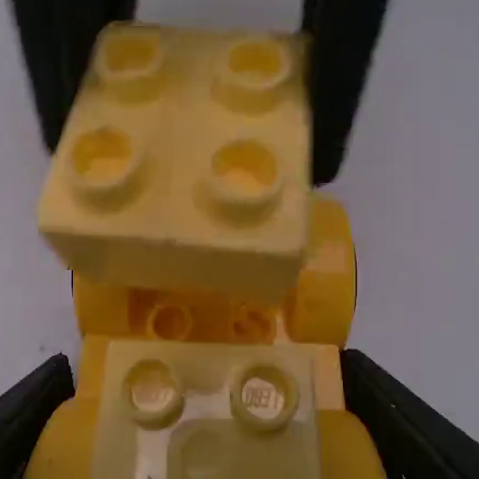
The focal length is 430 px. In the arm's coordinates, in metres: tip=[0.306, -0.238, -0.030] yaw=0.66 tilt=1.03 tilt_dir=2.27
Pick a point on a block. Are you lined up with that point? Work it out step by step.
Block: pixel (174, 185)
Spot straight below the gripper: (206, 376)
Error right in the picture: about 0.000 m
Error up in the picture: about 0.009 m
Picture right, in the arm's axes = (cos(yaw), sin(yaw)) = (cos(0.66), sin(0.66)) = (0.790, 0.613)
Picture up, in the arm's axes = (-sin(yaw), cos(yaw)) = (-0.613, 0.790)
Move = error right * picture right + error up * picture up = 0.000 * (0.790, 0.613) + 0.009 * (-0.613, 0.790) = (-0.006, 0.007) m
Target = tip + move = (0.306, -0.238) + (-0.006, 0.007) = (0.300, -0.231) m
Distance to move = sqrt((-0.006)^2 + 0.007^2) = 0.009 m
Lined up (within 0.02 m)? 0.009 < 0.02, so yes
